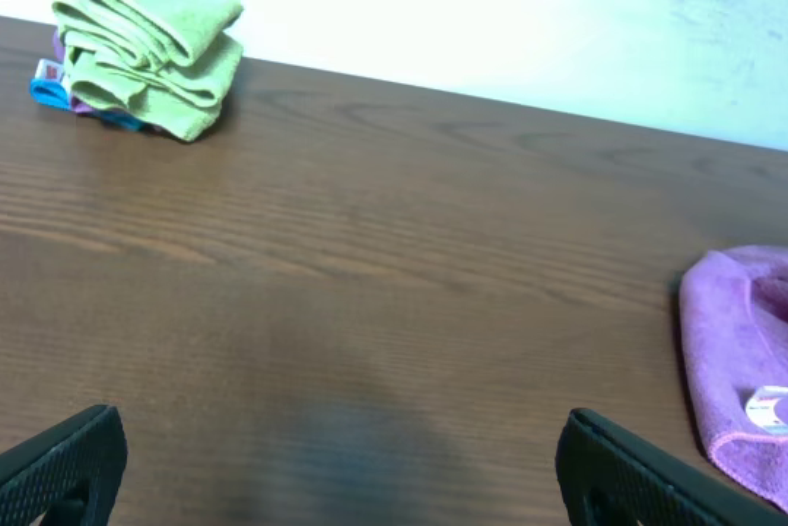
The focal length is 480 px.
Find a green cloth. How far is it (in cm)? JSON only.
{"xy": [153, 56], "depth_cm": 36.2}
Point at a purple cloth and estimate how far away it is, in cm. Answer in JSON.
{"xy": [740, 287], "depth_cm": 36.3}
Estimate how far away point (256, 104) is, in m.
0.486
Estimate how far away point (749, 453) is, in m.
0.278
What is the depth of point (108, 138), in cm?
39.7
